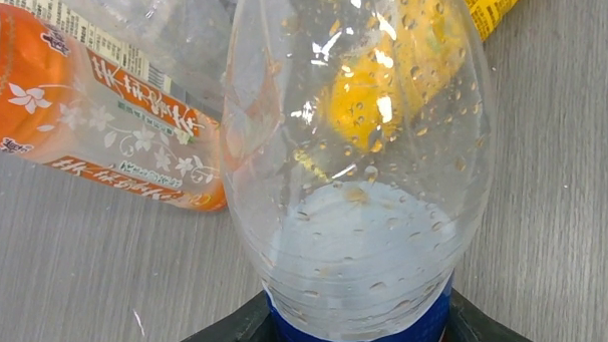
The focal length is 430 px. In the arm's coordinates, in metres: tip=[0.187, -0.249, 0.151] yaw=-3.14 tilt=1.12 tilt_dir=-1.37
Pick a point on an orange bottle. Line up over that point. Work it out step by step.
Orange bottle: pixel (41, 100)
Where the gripper would land: (358, 290)
Gap right in the picture ≈ -0.144 m
Gap up in the picture ≈ 0.086 m
Picture right, in the arm's axes = (cos(yaw), sin(yaw)) = (cos(-3.14), sin(-3.14)) = (-1.000, -0.002)
Picture up, in the arm's axes = (-sin(yaw), cos(yaw)) = (0.002, -1.000)
Move = gap right × picture right + gap up × picture up = -0.144 × (-1.000, -0.002) + 0.086 × (0.002, -1.000) = (0.144, -0.086) m
New position = tip + move = (0.187, -0.249) + (0.144, -0.086) = (0.331, -0.335) m
Distance to move = √(0.144² + (-0.086)²) = 0.168 m
Already lined up (within 0.02 m)? 0.168 ≥ 0.02, so no
